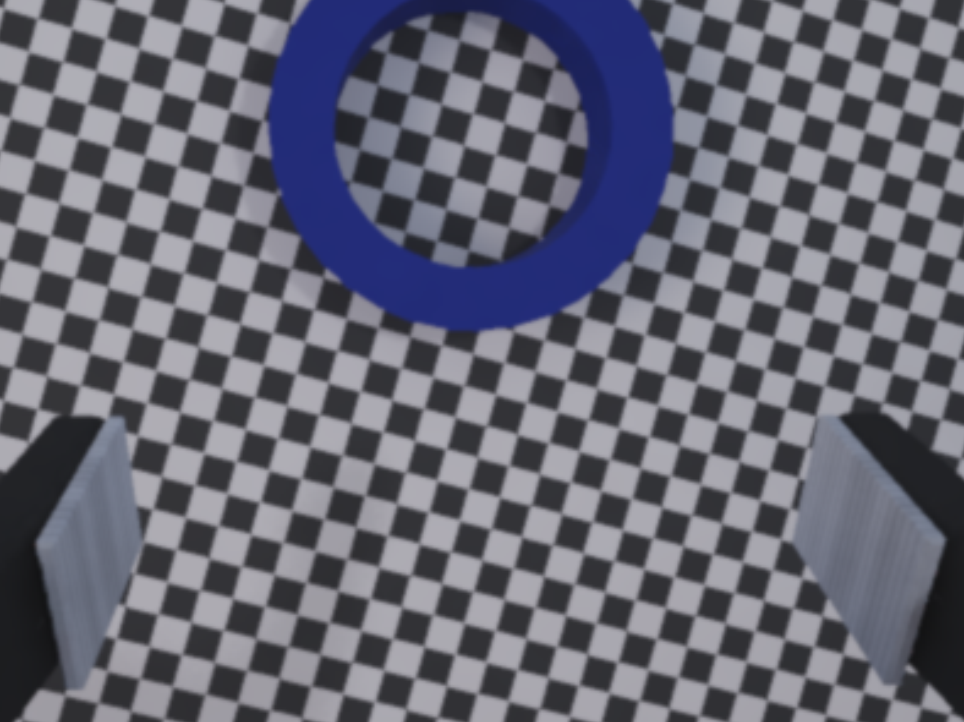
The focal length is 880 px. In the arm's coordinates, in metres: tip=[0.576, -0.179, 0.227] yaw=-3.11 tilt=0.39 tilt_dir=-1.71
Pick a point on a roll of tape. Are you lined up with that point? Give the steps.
Roll of tape: pixel (546, 11)
Where the gripper would land: (396, 370)
Gap right in the picture: about 0.040 m
Gap up in the picture: about 0.100 m
Picture right, in the arm's axes = (cos(yaw), sin(yaw)) = (cos(-3.11), sin(-3.11)) = (-1.000, -0.032)
Picture up, in the arm's axes = (-sin(yaw), cos(yaw)) = (0.032, -1.000)
Move = gap right * picture right + gap up * picture up = 0.040 * (-1.000, -0.032) + 0.100 * (0.032, -1.000) = (-0.037, -0.101) m
New position = tip + move = (0.576, -0.179) + (-0.037, -0.101) = (0.539, -0.280) m
Length of the move = sqrt((-0.037)^2 + (-0.101)^2) = 0.108 m
Lined up (within 0.02 m)? 0.108 >= 0.02, so no
